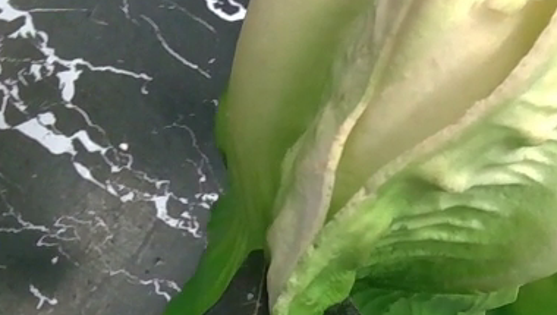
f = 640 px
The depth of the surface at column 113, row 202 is 35.1 cm.
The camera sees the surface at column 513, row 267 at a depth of 11.1 cm.
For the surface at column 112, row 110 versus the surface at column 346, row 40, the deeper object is the surface at column 112, row 110.
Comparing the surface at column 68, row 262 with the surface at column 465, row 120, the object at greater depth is the surface at column 68, row 262.
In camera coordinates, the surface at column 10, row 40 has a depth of 33.1 cm.
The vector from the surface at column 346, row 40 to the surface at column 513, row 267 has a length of 5.0 cm.
